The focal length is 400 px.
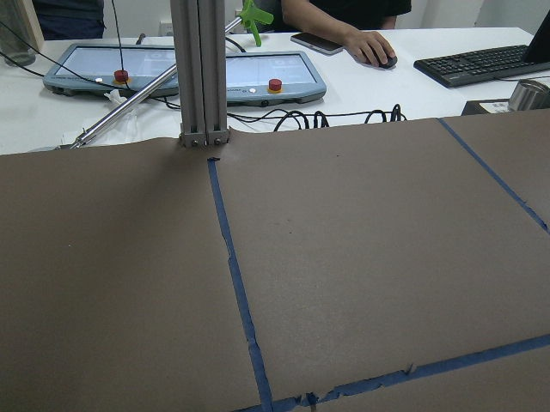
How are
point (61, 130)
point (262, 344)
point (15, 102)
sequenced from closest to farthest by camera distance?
point (262, 344) < point (61, 130) < point (15, 102)

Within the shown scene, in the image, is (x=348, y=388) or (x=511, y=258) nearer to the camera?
(x=348, y=388)

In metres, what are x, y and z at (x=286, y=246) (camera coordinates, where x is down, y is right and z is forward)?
(0.044, 0.013, 0.453)

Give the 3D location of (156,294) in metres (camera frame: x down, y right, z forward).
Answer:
(0.086, -0.118, 0.397)

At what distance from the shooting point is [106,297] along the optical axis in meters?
0.391

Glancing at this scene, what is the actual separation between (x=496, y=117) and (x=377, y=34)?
49.4cm

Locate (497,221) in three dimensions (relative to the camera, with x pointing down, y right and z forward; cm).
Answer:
(1.7, 28.2, 50.7)

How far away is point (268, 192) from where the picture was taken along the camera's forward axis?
1.702 ft

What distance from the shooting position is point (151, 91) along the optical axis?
82.3 centimetres

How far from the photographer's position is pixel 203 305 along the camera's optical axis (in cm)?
39.1

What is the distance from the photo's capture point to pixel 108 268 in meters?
0.416

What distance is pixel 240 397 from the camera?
1.080 feet

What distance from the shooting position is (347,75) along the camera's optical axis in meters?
1.022

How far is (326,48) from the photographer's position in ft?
3.660

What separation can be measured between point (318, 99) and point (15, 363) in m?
0.760

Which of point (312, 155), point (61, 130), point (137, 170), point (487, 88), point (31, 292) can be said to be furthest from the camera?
point (487, 88)

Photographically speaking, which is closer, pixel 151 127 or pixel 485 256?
pixel 485 256

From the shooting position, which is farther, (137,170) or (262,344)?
(137,170)

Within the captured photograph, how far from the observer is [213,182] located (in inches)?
20.74

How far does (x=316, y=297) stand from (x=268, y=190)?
17.1cm

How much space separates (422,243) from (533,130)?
38.4 centimetres

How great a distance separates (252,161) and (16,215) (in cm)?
29.6

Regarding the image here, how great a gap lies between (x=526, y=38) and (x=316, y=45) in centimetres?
74.7
